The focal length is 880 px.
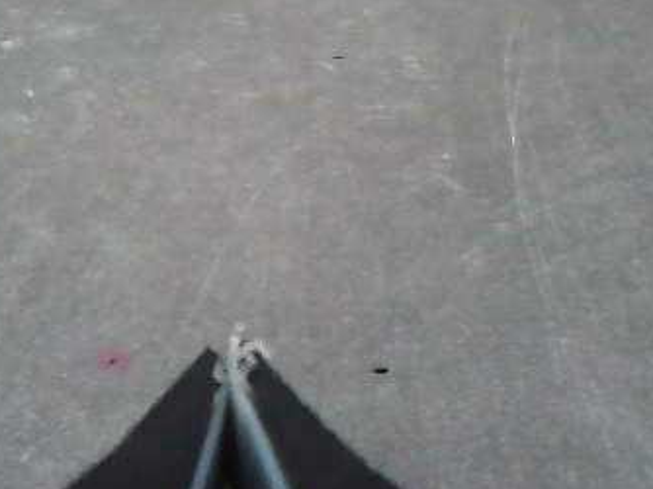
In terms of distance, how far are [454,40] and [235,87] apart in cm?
14.0

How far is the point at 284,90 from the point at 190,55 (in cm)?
6.5

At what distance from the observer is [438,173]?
0.396 m

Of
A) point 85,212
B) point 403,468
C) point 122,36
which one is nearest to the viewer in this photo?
point 403,468

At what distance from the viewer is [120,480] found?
0.087 m

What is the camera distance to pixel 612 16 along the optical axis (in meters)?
0.552

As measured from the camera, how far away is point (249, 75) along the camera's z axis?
46.2cm

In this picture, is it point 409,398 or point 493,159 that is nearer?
point 409,398

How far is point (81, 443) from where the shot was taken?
0.858 ft

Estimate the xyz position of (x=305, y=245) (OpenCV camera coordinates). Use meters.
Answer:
(-0.008, 0.000, 0.346)

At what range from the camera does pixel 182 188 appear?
0.371 meters

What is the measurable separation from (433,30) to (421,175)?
0.163 m

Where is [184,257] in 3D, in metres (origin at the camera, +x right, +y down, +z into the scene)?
(-0.054, 0.005, 0.335)

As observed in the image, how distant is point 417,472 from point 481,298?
3.35 inches

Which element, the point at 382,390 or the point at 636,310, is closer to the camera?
the point at 382,390

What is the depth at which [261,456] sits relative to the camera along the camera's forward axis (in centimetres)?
9.7

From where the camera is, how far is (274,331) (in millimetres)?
306

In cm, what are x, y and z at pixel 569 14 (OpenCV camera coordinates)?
(14.8, -14.1, 55.2)

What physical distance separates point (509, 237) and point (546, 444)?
0.344 feet

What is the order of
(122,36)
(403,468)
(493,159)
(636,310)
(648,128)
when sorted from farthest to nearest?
1. (122,36)
2. (648,128)
3. (493,159)
4. (636,310)
5. (403,468)

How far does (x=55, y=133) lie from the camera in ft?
1.313

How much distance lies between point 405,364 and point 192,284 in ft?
0.271

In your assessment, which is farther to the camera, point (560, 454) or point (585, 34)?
point (585, 34)
